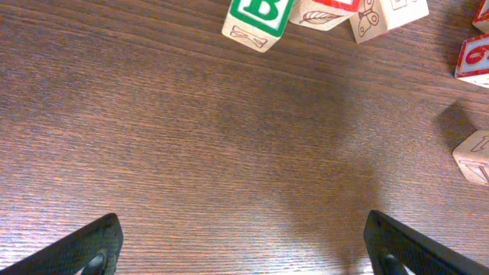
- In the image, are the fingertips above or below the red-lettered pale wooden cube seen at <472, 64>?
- Below
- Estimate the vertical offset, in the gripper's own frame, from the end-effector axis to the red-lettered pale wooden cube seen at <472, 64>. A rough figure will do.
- Up by 4 centimeters
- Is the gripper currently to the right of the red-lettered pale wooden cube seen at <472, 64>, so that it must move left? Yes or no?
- No
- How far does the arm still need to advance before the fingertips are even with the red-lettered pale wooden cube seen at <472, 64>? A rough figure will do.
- Roughly 11 centimeters
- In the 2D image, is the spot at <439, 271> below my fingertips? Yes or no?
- Yes
